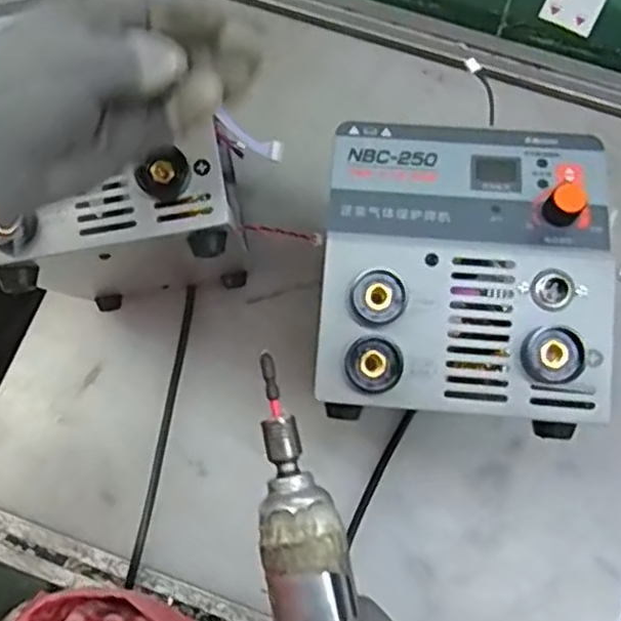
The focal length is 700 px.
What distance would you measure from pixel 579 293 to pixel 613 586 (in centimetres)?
36.5

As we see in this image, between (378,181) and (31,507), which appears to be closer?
(378,181)

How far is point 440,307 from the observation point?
38.3 centimetres

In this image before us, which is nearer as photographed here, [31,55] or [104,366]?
[31,55]

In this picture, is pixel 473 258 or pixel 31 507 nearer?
pixel 473 258

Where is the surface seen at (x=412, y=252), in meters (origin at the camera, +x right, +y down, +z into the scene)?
(0.056, -0.032, 0.386)

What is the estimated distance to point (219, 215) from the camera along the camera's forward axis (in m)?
0.401

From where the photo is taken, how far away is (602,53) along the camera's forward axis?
2.555 feet

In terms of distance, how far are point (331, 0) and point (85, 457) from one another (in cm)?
56.5

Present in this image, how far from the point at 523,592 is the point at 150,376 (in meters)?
0.383

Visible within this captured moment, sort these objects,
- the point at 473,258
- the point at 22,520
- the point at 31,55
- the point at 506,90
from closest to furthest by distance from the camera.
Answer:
the point at 31,55, the point at 473,258, the point at 22,520, the point at 506,90

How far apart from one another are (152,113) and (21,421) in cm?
41.3

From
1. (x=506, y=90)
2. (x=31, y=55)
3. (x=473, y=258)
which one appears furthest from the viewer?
(x=506, y=90)

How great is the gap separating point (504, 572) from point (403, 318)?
0.348 m

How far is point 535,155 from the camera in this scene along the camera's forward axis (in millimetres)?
407

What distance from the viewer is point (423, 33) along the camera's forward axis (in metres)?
0.787

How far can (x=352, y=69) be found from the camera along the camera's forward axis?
77.3cm

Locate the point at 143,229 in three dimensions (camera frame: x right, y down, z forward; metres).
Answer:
(-0.096, -0.047, 0.398)

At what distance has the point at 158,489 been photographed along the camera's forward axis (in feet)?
1.988

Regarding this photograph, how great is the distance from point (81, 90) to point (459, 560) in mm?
510

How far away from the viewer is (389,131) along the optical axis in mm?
413

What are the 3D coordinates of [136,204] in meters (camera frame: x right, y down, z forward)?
(-0.100, -0.061, 0.397)

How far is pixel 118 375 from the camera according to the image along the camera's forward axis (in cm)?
64.5
